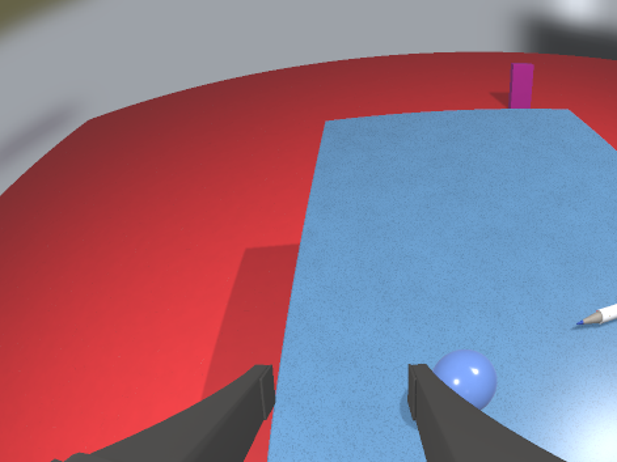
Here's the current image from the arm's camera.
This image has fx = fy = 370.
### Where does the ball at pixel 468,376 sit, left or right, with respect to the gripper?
Right

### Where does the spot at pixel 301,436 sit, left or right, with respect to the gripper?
Left

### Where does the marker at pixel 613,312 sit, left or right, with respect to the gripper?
Right

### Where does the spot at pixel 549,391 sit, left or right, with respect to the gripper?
Right

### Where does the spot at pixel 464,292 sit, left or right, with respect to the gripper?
Right

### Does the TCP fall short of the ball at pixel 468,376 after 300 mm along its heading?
No

